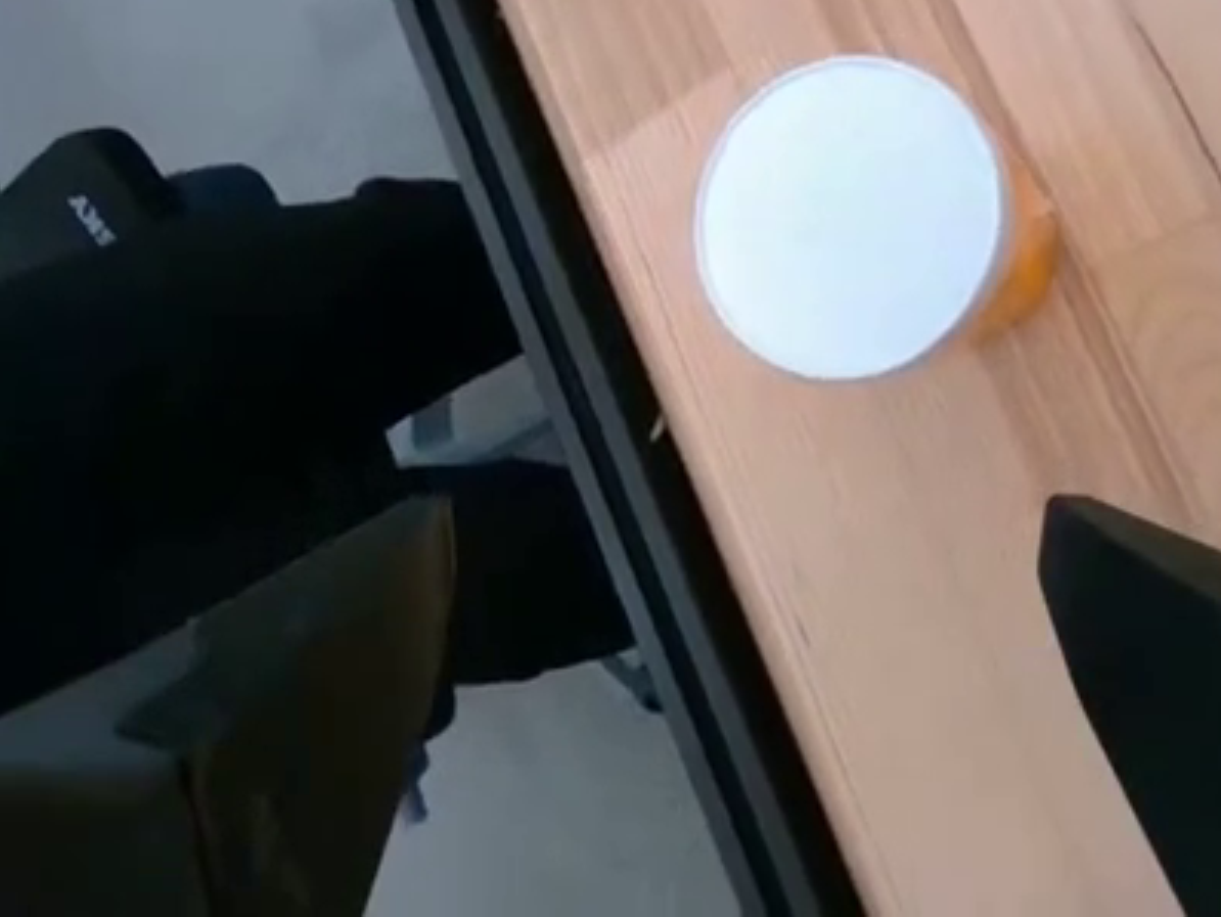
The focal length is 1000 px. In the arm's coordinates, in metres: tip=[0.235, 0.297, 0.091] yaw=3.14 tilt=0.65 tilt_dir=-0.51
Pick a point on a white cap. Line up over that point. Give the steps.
White cap: pixel (851, 231)
Going straight down, the gripper lands at: (1017, 436)
Gap right in the image ≈ -0.006 m
Gap up in the image ≈ 0.035 m
Image right, in the arm's axes = (cos(yaw), sin(yaw)) = (cos(3.14), sin(3.14)) = (-1.000, 0.002)
Image up, in the arm's axes = (-sin(yaw), cos(yaw)) = (-0.002, -1.000)
Move = gap right × image right + gap up × image up = -0.006 × (-1.000, 0.002) + 0.035 × (-0.002, -1.000) = (0.006, -0.035) m
Target = tip + move = (0.235, 0.297) + (0.006, -0.035) = (0.241, 0.262) m
Distance to move = √(0.006² + (-0.035)²) = 0.036 m
Lined up to begin with (within 0.02 m)? 0.036 ≥ 0.02, so no
